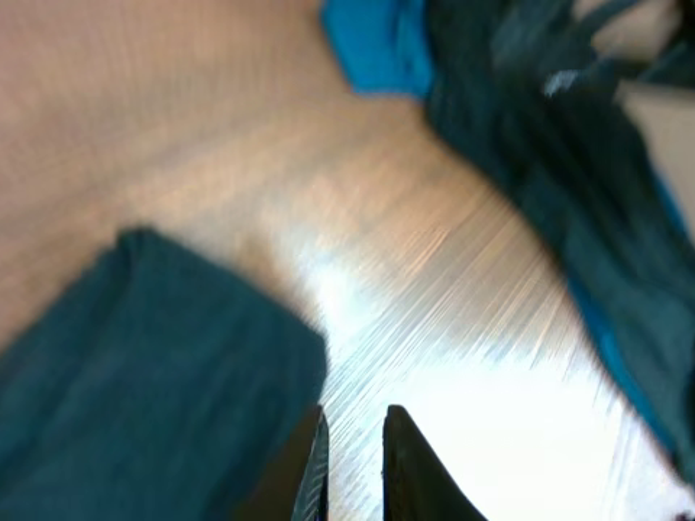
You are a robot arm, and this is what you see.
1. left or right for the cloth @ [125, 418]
Left.
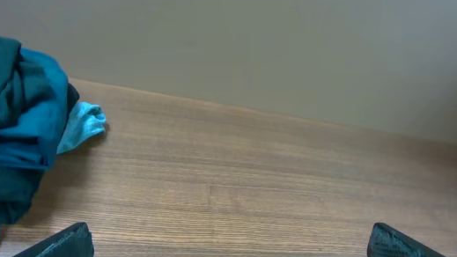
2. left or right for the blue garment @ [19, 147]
Left.
